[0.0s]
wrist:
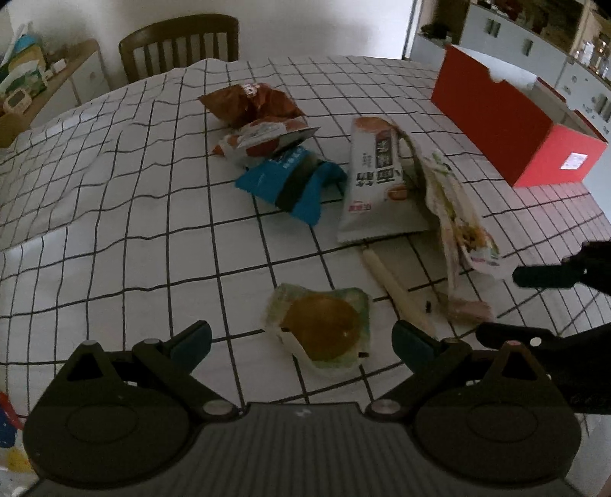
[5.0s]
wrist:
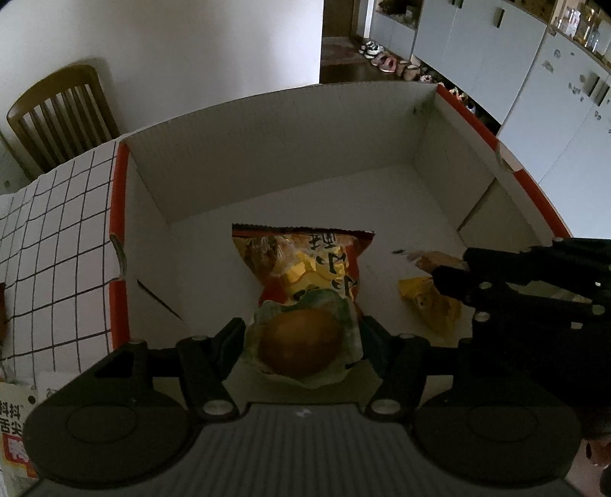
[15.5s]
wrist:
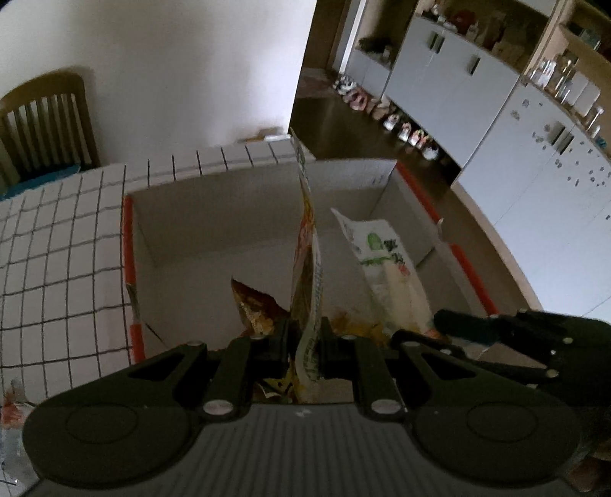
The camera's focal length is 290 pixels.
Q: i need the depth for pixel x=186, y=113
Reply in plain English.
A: Roughly 36.0 inches.
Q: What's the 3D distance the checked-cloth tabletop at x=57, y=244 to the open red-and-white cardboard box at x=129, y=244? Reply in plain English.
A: Approximately 8.0 inches.
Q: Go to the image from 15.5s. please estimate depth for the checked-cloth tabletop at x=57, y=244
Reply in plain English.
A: The checked-cloth tabletop at x=57, y=244 sits about 10.4 inches away.
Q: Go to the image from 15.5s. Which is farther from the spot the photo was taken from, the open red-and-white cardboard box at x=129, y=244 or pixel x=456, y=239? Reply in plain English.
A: That's pixel x=456, y=239.
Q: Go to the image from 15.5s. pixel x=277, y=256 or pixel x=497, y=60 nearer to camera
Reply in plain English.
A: Pixel x=277, y=256 is nearer.
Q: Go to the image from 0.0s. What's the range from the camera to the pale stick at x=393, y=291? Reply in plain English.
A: Somewhere near 7.6 inches.
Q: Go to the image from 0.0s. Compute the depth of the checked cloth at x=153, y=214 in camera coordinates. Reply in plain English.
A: That's 8.8 inches.
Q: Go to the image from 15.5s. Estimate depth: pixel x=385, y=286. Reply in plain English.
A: Its depth is about 9.0 inches.
